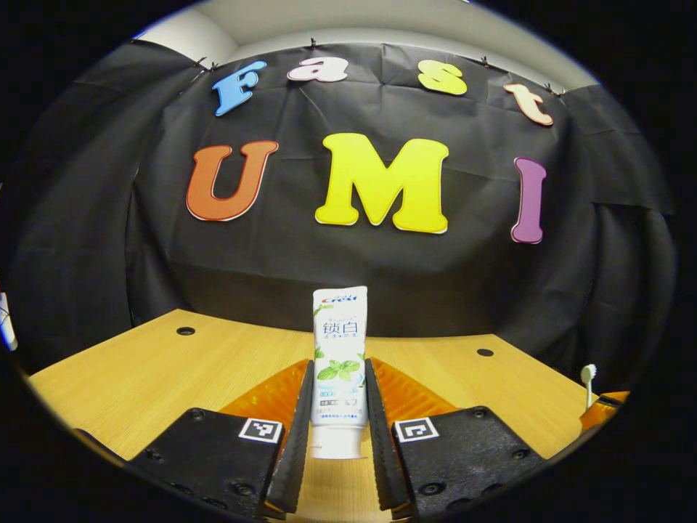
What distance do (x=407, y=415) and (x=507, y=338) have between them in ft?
2.561

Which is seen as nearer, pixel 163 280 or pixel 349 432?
pixel 349 432

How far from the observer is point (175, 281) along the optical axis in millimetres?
562

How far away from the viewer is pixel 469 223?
0.562 meters

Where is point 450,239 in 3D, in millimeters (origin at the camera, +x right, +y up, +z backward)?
(270, 68, -571)

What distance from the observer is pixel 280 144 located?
0.573 meters

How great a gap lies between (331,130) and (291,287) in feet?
1.685

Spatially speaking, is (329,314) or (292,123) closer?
(329,314)

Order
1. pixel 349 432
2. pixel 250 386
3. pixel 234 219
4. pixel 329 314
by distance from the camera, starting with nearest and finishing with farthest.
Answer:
pixel 349 432 < pixel 329 314 < pixel 250 386 < pixel 234 219

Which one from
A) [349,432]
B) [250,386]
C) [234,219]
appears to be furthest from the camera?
[234,219]

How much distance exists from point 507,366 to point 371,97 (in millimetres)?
967

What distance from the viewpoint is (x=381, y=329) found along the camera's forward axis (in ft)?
2.001

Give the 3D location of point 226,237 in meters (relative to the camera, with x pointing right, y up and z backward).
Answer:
(-0.326, 0.075, -0.559)

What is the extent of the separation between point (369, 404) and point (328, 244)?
509mm

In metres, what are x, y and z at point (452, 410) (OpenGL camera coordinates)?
(0.045, -0.071, -0.073)

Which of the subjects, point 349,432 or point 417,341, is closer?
point 349,432

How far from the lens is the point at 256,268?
566 mm

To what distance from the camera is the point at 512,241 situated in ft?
1.832

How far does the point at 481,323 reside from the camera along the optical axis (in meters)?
0.630

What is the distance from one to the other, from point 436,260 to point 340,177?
1.151 feet

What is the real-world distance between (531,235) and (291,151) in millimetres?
757

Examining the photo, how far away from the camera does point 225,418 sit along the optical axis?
5.8 cm

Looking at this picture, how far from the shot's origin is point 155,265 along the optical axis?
55.2cm
